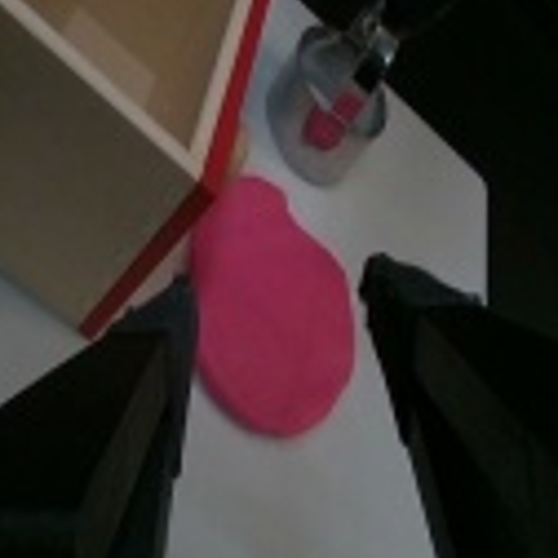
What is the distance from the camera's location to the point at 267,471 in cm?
32.5

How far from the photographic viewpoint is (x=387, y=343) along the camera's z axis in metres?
0.135

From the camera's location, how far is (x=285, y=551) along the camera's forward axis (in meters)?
0.316

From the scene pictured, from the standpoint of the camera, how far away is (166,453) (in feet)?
0.406

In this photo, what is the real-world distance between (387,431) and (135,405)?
29.4 centimetres

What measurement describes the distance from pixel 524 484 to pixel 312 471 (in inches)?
10.27

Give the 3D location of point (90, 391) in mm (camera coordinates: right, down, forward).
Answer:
(-26, 12, 97)

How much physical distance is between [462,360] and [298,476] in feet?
0.800

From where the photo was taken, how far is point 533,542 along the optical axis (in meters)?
0.083

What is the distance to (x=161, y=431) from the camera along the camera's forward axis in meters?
0.122

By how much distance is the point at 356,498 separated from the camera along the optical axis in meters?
0.350

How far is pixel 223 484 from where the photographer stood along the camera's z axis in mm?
309

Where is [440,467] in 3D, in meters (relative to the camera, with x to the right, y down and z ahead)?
(0.027, 0.023, 0.120)

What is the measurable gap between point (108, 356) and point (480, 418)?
0.181 feet

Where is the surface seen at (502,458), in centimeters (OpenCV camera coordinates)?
(2.8, 1.7, 8.9)

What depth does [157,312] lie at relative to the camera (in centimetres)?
12.5
